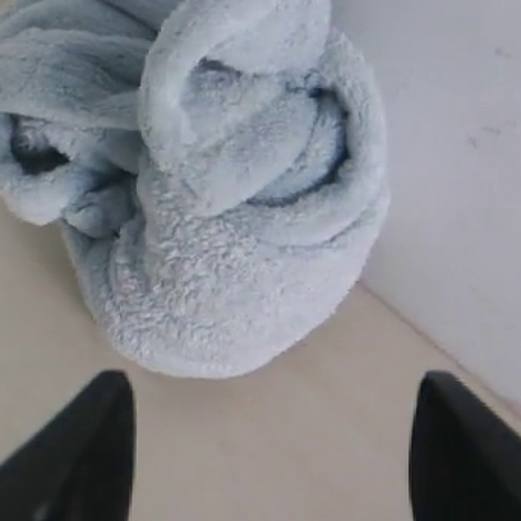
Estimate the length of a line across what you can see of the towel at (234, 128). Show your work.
Real size: about 13.7 cm
Endpoints: (43, 224), (365, 63)
Apparent size = sqrt((365 - 43)^2 + (224 - 63)^2) = 360 px
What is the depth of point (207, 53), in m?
0.224
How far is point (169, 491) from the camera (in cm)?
27.9
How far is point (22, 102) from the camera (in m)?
0.249
